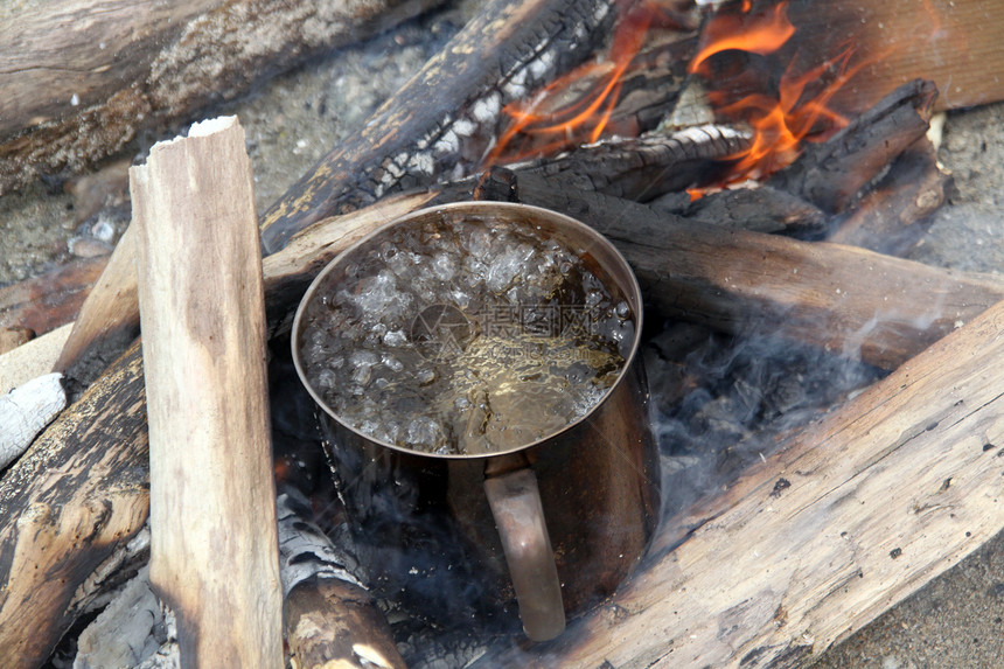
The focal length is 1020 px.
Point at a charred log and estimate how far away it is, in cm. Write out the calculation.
Position in the image: (859, 150)
Opposite edges: (797, 195), (936, 91)
Size in pixels = √((936 − 797)² + (195 − 91)²) = 174 px
Actual size ≈ 7.2 cm
Depth = focal length × actual size / size in pixels = 1020 × 7.2 / 174 = 42.2 cm
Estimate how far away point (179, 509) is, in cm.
27.6
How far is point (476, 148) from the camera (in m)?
0.451
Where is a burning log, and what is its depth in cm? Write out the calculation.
Position in the image: (209, 397)
Opposite edges: (195, 126), (223, 663)
Size in pixels = √((223 − 195)² + (663 − 126)²) = 538 px
Actual size ≈ 14.9 cm
Depth = focal length × actual size / size in pixels = 1020 × 14.9 / 538 = 28.2 cm
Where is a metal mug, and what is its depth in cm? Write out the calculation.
Position in the image: (530, 486)
Opposite edges: (415, 213), (579, 608)
Size in pixels = √((579 − 415)² + (608 − 213)²) = 428 px
Actual size ≈ 11.4 cm
Depth = focal length × actual size / size in pixels = 1020 × 11.4 / 428 = 27.2 cm
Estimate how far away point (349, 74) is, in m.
0.533
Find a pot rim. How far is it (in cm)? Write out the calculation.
Position in the image: (515, 217)
Opposite edges: (294, 350), (631, 270)
Size in pixels = √((631 − 294)² + (350 − 270)²) = 346 px
Actual size ≈ 10.0 cm
Depth = focal length × actual size / size in pixels = 1020 × 10.0 / 346 = 29.5 cm
